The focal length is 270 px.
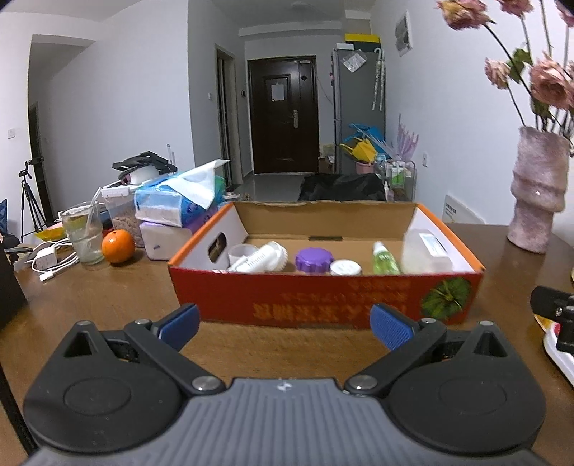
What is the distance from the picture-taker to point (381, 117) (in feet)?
8.530

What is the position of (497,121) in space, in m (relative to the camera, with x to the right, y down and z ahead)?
(0.854, -0.476, 0.750)

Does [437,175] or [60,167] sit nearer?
[437,175]

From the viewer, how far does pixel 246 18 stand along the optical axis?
3.118 metres

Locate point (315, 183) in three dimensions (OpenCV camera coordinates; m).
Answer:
(0.167, -0.311, 1.477)

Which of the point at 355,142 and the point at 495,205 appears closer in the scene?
the point at 495,205

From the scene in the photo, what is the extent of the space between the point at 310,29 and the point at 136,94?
301.0 centimetres

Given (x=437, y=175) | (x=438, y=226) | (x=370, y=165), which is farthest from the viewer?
(x=370, y=165)

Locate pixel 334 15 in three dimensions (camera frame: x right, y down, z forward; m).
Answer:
(0.769, -3.494, 3.060)

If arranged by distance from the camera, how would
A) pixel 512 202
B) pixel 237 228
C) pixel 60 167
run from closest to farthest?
pixel 237 228 → pixel 512 202 → pixel 60 167

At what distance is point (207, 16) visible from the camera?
2.306 meters

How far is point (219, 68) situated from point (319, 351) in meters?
3.885

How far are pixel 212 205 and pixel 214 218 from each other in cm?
6.8

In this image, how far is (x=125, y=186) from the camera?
46.4cm

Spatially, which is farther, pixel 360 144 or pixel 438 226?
pixel 360 144

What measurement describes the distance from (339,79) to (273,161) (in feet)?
7.683

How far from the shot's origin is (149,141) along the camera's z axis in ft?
8.135

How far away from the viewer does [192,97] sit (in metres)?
2.356

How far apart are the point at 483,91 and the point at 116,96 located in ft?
10.812

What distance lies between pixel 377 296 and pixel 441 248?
110 mm

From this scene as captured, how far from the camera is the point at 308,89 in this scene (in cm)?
404.8

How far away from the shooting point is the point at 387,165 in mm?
1777

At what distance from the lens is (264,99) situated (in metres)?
4.203
